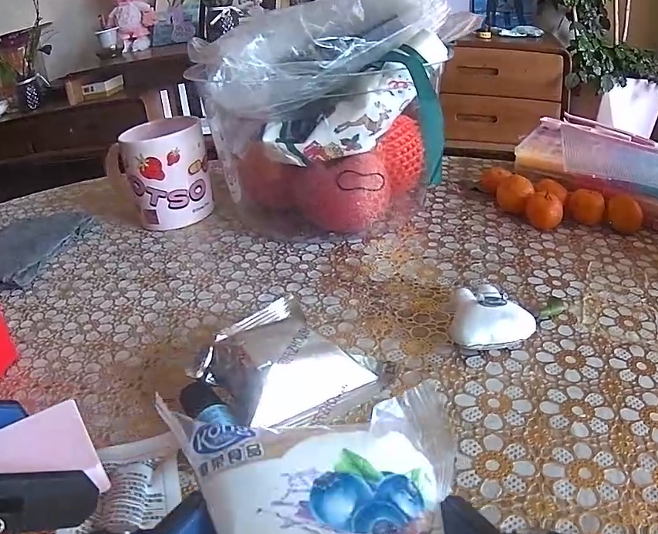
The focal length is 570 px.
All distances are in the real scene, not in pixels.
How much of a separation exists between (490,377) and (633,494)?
0.362ft

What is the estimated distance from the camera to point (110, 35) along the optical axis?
1.94m

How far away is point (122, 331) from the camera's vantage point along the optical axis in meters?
0.39

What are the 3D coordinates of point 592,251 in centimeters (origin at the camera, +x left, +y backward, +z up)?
(-21.7, -44.4, 1.9)

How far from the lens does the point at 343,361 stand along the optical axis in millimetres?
302

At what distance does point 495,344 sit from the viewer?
1.079 feet

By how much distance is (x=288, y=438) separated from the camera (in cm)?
12.7

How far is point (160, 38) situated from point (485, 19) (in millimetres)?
1166

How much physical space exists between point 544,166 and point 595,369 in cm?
24.6

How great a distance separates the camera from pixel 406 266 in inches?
17.22

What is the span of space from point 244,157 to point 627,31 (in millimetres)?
1536

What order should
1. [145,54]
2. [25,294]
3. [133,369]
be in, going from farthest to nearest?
1. [145,54]
2. [25,294]
3. [133,369]

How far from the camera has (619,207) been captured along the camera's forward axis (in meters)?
0.47

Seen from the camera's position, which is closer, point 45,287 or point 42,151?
point 45,287

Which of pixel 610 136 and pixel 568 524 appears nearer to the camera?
pixel 568 524

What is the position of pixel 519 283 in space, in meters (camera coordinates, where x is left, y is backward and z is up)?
(-0.139, -0.408, -0.009)

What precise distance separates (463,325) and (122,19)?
82.41 inches

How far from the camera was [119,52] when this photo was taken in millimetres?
1974

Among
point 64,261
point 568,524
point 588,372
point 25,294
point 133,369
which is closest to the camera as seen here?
point 568,524

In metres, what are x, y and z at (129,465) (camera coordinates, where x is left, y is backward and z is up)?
(0.101, -0.262, -0.096)

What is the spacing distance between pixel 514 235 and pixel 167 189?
309 mm

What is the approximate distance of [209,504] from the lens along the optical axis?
0.12 m

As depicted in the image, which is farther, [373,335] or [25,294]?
[25,294]
